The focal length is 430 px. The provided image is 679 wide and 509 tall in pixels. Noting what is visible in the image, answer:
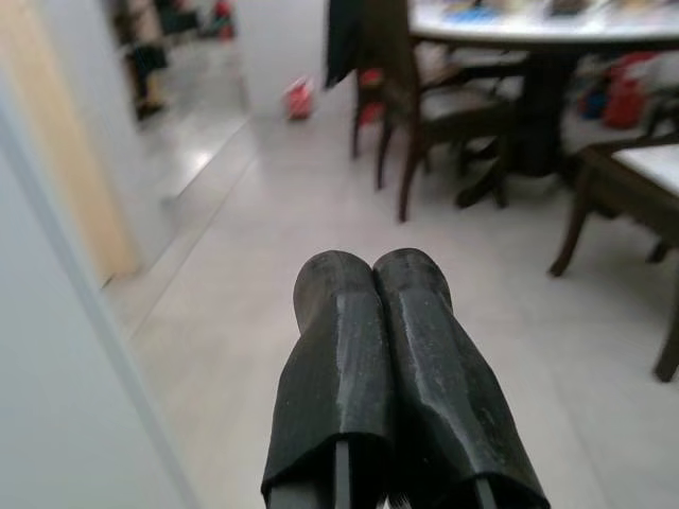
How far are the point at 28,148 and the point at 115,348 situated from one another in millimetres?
221

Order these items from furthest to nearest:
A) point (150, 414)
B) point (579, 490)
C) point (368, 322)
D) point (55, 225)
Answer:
point (579, 490)
point (150, 414)
point (55, 225)
point (368, 322)

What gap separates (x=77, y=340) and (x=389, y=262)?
428 mm

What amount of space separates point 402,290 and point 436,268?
0.018 metres

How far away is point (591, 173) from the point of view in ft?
3.591

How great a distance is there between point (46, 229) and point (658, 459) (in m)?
1.073

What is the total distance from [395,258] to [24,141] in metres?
0.394

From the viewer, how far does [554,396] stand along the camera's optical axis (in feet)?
3.158

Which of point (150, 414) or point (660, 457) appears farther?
point (660, 457)

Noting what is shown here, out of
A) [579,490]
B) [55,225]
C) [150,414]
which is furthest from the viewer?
[579,490]

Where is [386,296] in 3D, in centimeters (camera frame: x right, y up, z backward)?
(0.8, -0.8, -8.2)

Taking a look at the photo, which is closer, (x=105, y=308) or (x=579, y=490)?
(x=105, y=308)

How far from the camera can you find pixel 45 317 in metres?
0.378

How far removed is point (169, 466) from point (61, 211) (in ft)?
1.221

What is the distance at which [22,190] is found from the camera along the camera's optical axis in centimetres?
35.7

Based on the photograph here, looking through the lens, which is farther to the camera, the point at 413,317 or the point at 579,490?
the point at 579,490

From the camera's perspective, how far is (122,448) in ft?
1.582

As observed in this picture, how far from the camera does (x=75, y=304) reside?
1.364 feet

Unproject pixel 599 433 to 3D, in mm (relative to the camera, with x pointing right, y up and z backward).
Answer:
(527, -368, -889)

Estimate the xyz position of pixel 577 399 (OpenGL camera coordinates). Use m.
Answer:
(0.517, -0.320, -0.955)

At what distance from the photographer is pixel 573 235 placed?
1.218 m

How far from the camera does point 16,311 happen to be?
35.0 centimetres

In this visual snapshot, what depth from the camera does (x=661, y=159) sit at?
106.4 cm
